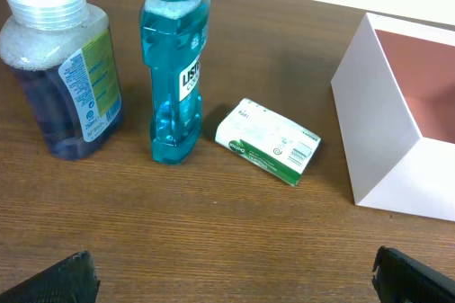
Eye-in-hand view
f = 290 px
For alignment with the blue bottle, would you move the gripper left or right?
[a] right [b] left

b

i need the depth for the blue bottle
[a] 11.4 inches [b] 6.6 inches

b

